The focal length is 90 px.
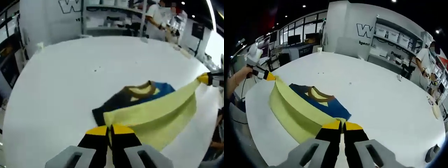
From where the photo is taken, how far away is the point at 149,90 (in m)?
0.312

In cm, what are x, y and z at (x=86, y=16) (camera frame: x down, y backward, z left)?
(-168.9, -164.8, 61.2)

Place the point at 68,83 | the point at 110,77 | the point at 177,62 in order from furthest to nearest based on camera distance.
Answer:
the point at 177,62 → the point at 110,77 → the point at 68,83

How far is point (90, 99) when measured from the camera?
27.1 cm

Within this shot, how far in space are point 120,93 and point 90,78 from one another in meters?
0.135

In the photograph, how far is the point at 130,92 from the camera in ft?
0.971

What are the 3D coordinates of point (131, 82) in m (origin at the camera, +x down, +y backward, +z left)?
(-0.008, -0.346, -0.080)

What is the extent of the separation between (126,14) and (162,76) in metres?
2.766

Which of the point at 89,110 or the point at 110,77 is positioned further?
the point at 110,77

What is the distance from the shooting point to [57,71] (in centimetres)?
35.8

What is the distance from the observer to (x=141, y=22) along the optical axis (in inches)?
73.28

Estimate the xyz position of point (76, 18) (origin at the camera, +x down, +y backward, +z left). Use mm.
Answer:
(-1753, -1685, 906)

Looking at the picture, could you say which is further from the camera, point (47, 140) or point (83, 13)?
point (83, 13)

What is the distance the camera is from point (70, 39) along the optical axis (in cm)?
107.3

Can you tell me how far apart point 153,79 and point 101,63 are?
0.260 metres

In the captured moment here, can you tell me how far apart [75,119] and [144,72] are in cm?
35.5

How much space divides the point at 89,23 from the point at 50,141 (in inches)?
81.27

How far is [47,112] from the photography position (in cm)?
21.2

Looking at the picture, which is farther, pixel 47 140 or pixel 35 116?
pixel 35 116

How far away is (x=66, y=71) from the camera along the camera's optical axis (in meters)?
0.362

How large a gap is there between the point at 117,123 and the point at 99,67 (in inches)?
12.41

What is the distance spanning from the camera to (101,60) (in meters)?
0.449

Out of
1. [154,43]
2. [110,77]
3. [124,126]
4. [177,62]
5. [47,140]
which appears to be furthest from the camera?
[154,43]
